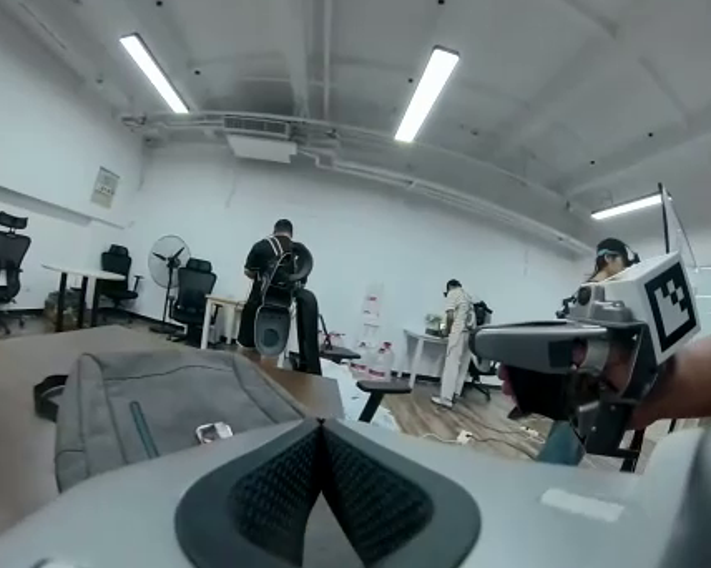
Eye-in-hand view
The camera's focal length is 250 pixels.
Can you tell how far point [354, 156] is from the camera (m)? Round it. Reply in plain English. Point [354, 156] sits about 3.4 m away.
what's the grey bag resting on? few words a brown table
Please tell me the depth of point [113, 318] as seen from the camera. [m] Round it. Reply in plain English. It's roughly 2.5 m from the lens.
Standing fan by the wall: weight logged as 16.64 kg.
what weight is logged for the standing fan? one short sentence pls The standing fan's logged weight is 16.64 kg.
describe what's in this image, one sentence A wide-angle gripper view of a white-walled room where several people are at work among tables and office chairs, with a grey bag on a table in front and a hand-held device with a black-and-white marker on the right.
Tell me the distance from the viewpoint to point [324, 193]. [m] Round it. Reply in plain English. About 3.5 m.
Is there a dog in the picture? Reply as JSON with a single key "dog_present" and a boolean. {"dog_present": false}
